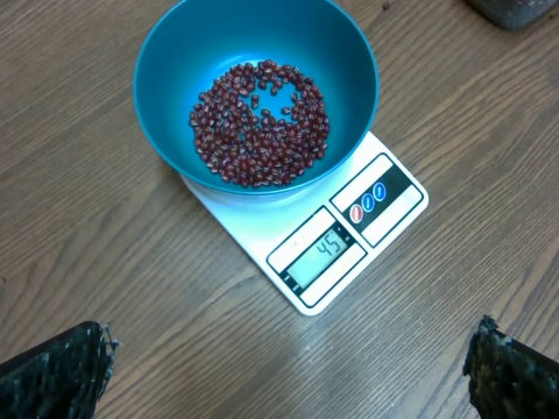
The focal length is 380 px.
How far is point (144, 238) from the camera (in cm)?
32.6
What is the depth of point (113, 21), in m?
0.39
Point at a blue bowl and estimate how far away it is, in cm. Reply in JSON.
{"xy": [176, 70], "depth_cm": 29.4}
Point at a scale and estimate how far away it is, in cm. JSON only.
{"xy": [396, 163], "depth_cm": 33.4}
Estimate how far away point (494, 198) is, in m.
0.35
